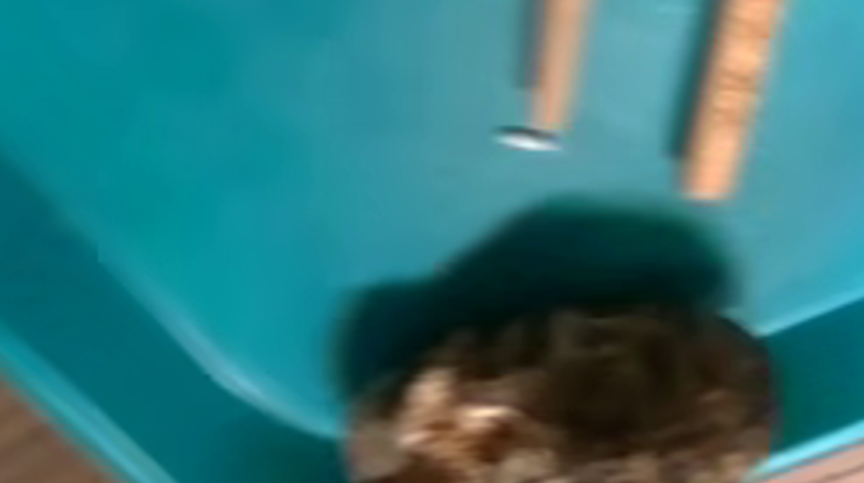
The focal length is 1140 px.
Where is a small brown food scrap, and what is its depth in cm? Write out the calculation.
Location: (589, 411)
Edge pixels: (355, 418), (774, 418)
Apparent span = 774 - 355 = 419 px
Actual span ≈ 5.9 cm
Distance from the camera = focal length · actual span / apparent span = 1140 · 5.9 / 419 = 16.1 cm
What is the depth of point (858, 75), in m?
0.151
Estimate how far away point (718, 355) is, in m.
0.155
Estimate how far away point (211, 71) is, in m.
0.143
